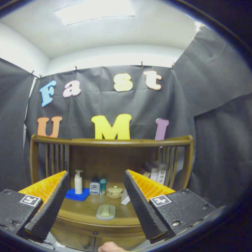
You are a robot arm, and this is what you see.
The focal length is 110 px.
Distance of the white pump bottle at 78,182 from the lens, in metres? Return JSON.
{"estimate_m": 0.50}
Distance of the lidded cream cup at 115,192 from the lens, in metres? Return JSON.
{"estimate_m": 0.51}
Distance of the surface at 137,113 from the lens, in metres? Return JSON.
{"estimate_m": 0.95}
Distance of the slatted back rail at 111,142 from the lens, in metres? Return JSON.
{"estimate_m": 0.29}
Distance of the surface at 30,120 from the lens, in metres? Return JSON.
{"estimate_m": 0.90}
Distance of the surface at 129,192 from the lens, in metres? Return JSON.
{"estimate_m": 0.11}
